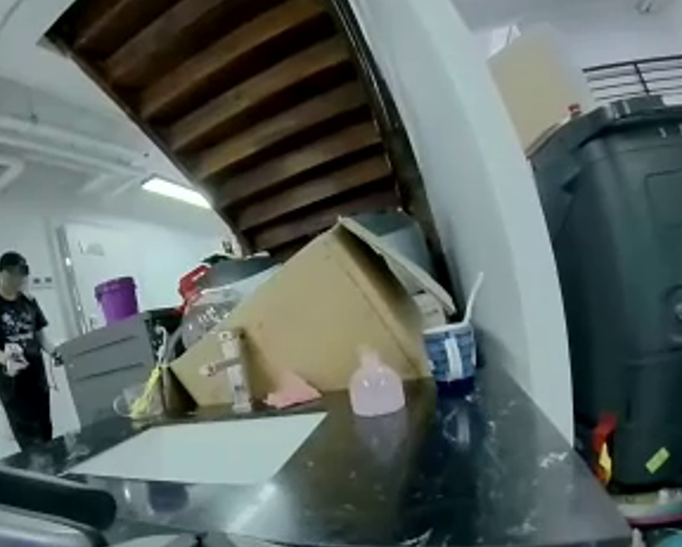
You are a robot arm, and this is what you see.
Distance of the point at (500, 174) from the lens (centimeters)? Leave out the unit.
87.1

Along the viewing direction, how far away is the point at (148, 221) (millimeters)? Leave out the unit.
3494

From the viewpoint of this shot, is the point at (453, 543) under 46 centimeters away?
Yes.

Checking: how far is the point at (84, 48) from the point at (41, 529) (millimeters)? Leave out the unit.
2334

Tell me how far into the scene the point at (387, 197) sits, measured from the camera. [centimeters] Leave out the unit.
286.4

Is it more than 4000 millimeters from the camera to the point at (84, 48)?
No.

